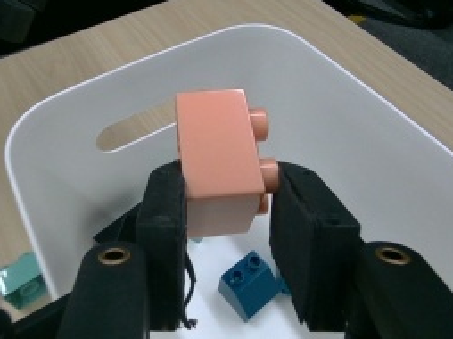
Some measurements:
How far should the jaws open to grab the blue brick at pixel (247,288)? Just about 3.7 cm.
